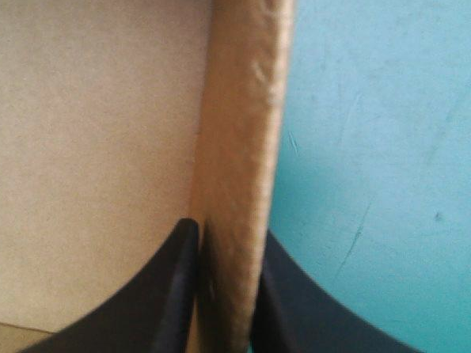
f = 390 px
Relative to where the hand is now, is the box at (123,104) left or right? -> left
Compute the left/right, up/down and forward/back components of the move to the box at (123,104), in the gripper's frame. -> left: 4.5 cm; up: 2.6 cm; forward: 7.6 cm
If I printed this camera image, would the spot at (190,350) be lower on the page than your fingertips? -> yes
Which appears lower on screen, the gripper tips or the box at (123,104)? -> the gripper tips
